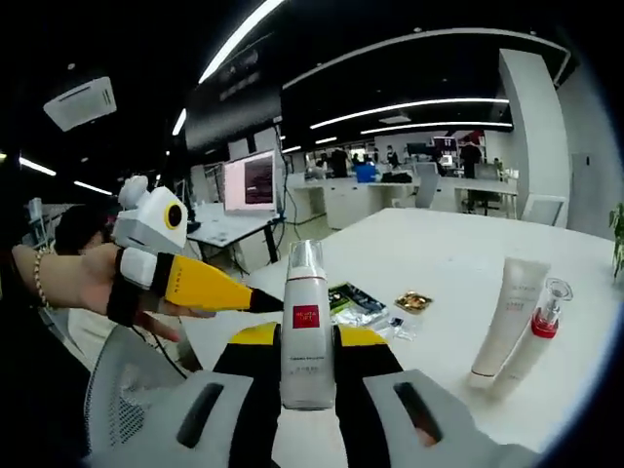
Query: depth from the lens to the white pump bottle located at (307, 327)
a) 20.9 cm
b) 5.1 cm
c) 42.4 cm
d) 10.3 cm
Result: d
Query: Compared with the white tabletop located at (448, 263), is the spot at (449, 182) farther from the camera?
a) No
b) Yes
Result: b
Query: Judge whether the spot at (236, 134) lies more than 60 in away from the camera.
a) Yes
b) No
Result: b
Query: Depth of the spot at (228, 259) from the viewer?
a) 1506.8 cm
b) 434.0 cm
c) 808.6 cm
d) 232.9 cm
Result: d
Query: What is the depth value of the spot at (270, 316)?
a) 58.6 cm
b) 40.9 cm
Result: b
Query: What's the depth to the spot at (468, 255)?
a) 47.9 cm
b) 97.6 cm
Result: a
